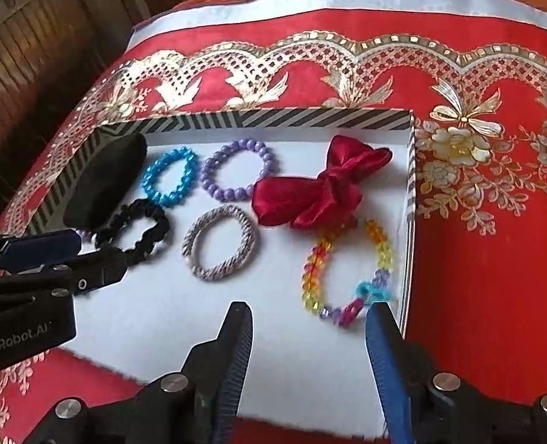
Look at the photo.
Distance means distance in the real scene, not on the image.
How far do you reckon the point at (272, 276) is from the point at (399, 54)? Tell me briefly. Just about 25.0 centimetres.
What's the spatial distance between the point at (106, 109) and the point at (315, 219)? Tell me briefly. Approximately 38.1 centimetres.
Out of the point at (510, 289) and the point at (178, 96), which one is the farther away? Answer in a sentence. That's the point at (178, 96).
